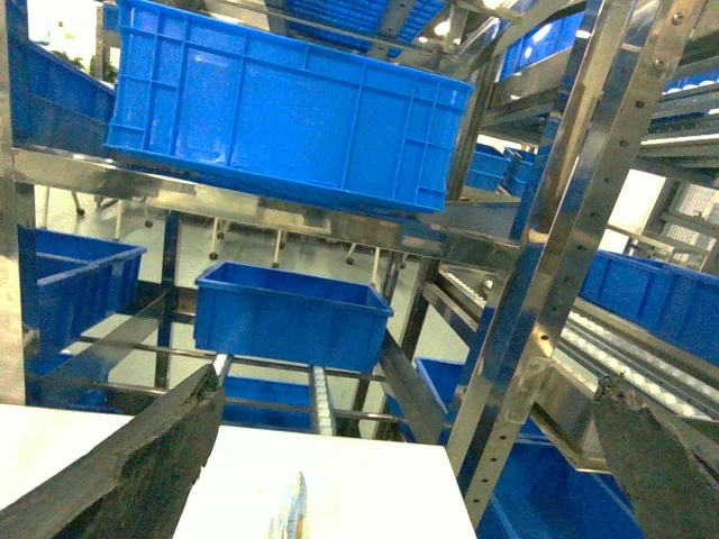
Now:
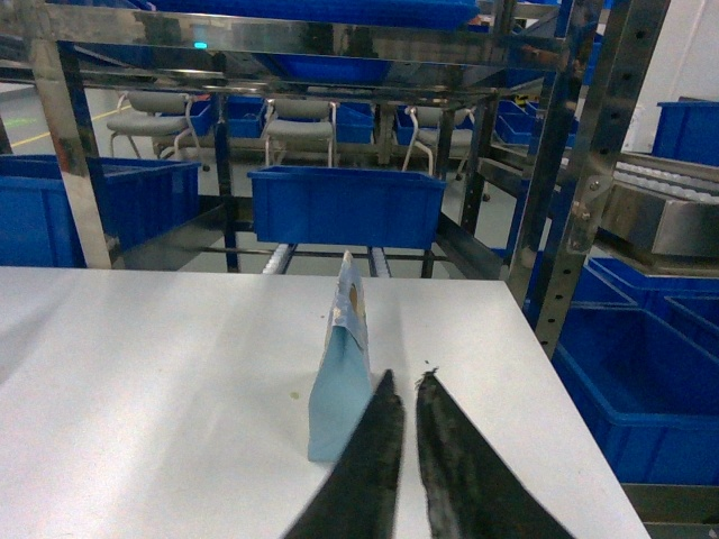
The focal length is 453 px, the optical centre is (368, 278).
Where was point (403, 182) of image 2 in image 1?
[352, 307]
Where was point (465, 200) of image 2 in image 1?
[409, 318]
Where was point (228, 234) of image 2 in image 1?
[164, 325]
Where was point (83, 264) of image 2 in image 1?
out of view
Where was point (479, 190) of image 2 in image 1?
[423, 310]
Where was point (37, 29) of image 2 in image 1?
out of view
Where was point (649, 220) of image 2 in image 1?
[581, 415]
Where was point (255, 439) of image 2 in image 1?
out of view
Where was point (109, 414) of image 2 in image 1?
out of view
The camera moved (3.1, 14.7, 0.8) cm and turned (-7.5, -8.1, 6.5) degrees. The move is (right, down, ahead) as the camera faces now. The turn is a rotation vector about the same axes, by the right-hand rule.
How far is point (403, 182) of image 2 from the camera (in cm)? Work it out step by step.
Match in image 1: (352, 307)
Lens distortion: small
With the camera's turn undone = (352, 307) rotated by (7.5, 8.1, -6.5) degrees = (416, 246)
Parallax in y = 246 − 182 = 64 px
Pixels from centre = 246 − 278 = -32 px
Depth = (focal length × move down − pixels from centre × move ahead) / parallax = (453 × 14.7 − (-32) × 0.8) / 64 = (6659.1 − (-25.6)) / 64 = 6684.7 / 64 = 104.4 cm
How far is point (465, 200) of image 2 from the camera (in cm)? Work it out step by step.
Match in image 1: (409, 318)
Lens distortion: small
With the camera's turn undone = (409, 318) rotated by (7.5, 8.1, -6.5) degrees = (476, 250)
Parallax in y = 250 − 200 = 50 px
Pixels from centre = 250 − 278 = -28 px
Depth = (focal length × move down − pixels from centre × move ahead) / parallax = (453 × 14.7 − (-28) × 0.8) / 50 = (6659.1 − (-22.4)) / 50 = 6681.5 / 50 = 133.6 cm
